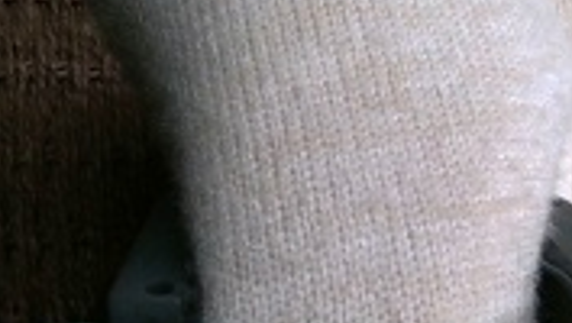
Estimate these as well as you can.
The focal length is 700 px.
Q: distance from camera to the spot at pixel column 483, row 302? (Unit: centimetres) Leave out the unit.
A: 8
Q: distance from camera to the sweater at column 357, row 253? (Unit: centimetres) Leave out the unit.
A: 8
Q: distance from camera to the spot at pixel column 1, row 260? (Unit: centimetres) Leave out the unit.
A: 20
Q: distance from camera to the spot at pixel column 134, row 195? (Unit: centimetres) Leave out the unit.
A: 23
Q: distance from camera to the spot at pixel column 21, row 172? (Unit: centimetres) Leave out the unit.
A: 21
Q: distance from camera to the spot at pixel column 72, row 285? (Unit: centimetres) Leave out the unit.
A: 21
